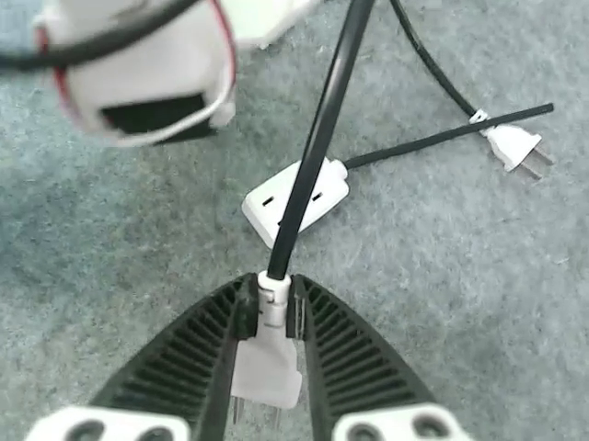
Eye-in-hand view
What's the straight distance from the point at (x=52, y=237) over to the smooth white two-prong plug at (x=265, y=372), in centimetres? 12.9 centimetres
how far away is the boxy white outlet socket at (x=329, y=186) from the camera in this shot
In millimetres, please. 217 millimetres
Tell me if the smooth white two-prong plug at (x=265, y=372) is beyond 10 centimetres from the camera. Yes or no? Yes
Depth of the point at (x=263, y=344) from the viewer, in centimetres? 13.9 centimetres
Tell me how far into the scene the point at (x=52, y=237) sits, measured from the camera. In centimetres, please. 20.4 centimetres
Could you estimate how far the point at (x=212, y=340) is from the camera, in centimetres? 10.2 centimetres
